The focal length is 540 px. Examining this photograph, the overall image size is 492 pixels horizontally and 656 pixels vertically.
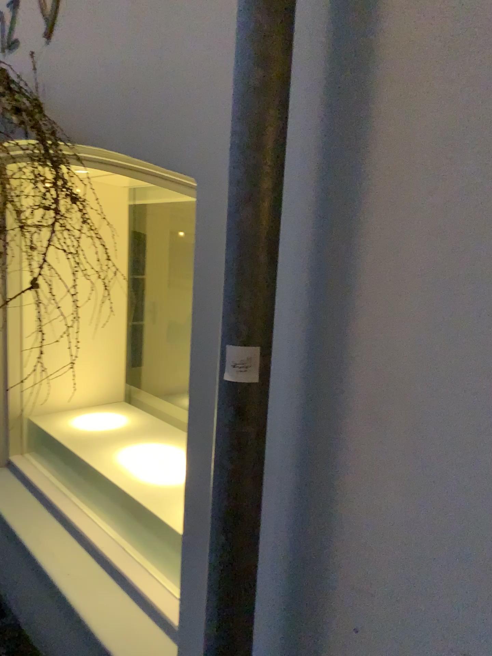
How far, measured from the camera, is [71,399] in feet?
7.95

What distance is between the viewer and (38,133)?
4.40 feet

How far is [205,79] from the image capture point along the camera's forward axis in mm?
1008

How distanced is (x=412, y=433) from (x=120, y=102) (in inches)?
39.8

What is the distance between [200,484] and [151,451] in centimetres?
105

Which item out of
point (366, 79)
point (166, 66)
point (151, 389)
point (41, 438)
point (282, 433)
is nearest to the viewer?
point (366, 79)

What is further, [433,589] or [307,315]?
[307,315]

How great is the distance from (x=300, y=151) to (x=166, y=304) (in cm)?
178

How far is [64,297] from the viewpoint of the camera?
1.43 metres

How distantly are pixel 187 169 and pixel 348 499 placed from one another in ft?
2.28

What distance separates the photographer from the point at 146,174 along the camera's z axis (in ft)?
4.55

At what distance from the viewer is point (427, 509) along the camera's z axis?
2.26ft

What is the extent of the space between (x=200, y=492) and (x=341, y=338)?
1.56ft

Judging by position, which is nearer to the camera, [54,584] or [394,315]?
[394,315]

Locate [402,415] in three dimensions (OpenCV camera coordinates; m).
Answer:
(0.21, 0.12, 0.71)

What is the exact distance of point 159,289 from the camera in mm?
2641

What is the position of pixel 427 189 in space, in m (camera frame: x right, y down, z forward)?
(0.23, -0.16, 0.68)

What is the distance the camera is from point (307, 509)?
0.85 meters

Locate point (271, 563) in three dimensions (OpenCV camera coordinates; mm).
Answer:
(45, 410, 917)

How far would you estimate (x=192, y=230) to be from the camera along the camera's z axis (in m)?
1.05

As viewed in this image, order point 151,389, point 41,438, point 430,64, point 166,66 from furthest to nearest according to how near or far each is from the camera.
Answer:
point 151,389 → point 41,438 → point 166,66 → point 430,64

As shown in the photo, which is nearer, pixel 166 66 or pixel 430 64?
pixel 430 64

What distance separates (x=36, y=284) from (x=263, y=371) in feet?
2.88
